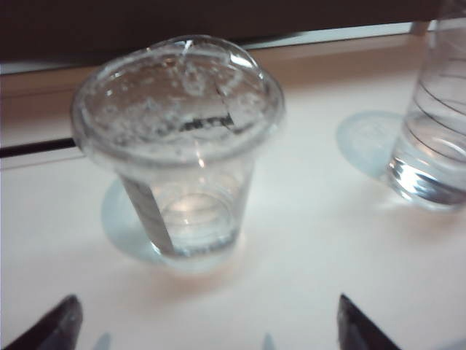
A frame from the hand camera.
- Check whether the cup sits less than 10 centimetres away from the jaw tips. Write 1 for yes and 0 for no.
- 1
